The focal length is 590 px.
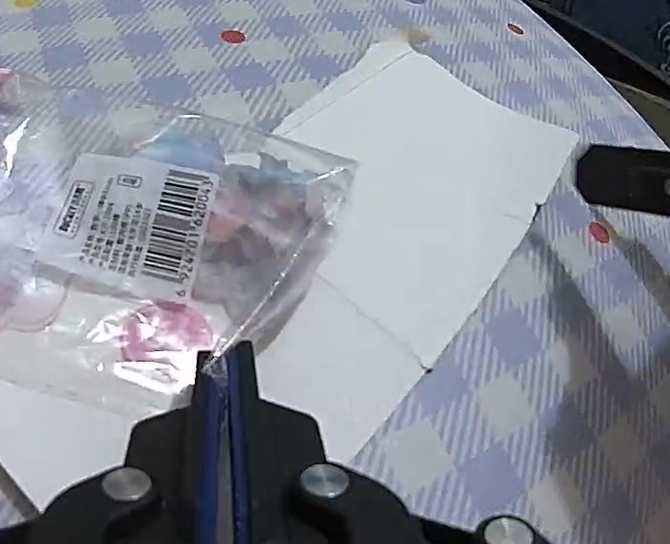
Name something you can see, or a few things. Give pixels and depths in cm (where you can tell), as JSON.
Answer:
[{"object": "crinkly clear plastic packet", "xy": [127, 245]}, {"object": "blue-and-white checked tabletop", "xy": [127, 8], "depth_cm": 20.9}]

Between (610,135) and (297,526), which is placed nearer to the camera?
(297,526)

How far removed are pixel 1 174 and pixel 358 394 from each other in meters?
0.12

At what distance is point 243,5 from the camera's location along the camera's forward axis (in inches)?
9.01

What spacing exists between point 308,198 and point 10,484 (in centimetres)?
10.9

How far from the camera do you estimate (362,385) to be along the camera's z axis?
0.14 m

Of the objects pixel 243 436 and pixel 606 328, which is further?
pixel 606 328

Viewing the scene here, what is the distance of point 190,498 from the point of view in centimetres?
7.8

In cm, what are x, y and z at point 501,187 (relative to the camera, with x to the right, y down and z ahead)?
(5.9, -2.9, 20.0)

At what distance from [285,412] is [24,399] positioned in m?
0.06

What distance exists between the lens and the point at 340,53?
22.3cm

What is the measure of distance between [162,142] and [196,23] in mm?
75

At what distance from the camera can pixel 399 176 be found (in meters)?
0.19

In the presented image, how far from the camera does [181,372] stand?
129mm

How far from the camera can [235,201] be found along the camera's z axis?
0.16m

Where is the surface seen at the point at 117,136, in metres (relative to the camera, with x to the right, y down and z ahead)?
(-0.065, -0.041, 0.165)

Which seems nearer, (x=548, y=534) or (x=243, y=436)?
(x=243, y=436)

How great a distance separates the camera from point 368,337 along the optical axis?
0.491ft
